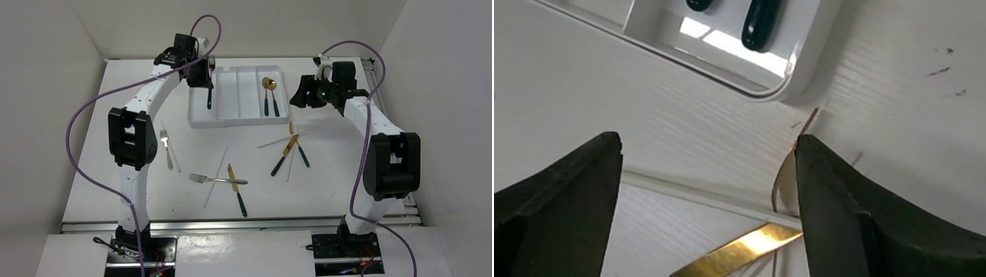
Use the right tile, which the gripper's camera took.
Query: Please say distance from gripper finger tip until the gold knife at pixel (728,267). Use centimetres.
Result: 16.1 centimetres.
